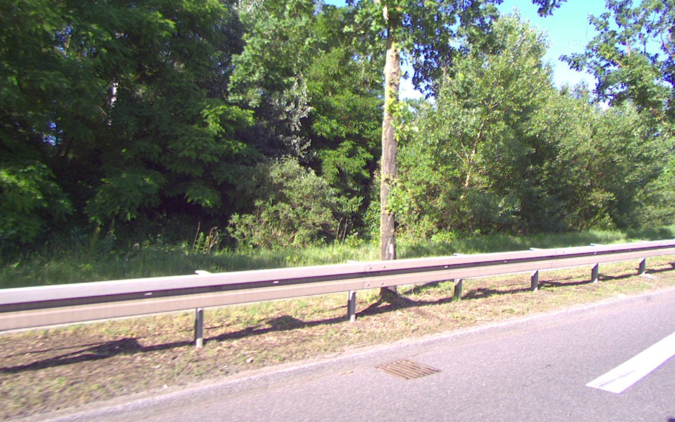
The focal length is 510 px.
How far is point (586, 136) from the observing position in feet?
68.7

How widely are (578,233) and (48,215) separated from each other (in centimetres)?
1844

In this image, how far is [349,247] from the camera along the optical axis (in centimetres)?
1333

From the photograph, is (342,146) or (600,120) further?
(600,120)

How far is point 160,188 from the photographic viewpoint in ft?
49.9

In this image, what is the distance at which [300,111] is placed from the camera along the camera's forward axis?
1596cm

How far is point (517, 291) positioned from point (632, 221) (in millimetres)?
20456

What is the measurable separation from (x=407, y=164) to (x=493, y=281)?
10.0m

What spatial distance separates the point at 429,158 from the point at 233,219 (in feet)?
28.1

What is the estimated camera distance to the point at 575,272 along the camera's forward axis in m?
11.2

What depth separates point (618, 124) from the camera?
2257 centimetres

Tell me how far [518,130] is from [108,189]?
1387 cm

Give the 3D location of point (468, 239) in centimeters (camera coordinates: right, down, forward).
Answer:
(388, 82, 1557)

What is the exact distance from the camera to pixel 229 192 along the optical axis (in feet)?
46.9

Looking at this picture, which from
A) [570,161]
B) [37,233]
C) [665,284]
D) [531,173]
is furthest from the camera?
[531,173]

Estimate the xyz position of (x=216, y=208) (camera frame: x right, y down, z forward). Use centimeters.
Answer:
(-362, -8, 1489)

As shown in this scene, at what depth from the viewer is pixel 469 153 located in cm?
2012

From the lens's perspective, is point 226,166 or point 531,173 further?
point 531,173

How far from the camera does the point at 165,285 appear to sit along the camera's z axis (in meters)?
8.44

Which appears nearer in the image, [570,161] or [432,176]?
[432,176]

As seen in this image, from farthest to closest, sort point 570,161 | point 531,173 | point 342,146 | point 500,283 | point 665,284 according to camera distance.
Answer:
point 531,173, point 570,161, point 342,146, point 665,284, point 500,283

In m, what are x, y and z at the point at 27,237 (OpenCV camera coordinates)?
(-6.93, 0.56, 10.92)

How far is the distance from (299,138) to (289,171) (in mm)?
2837
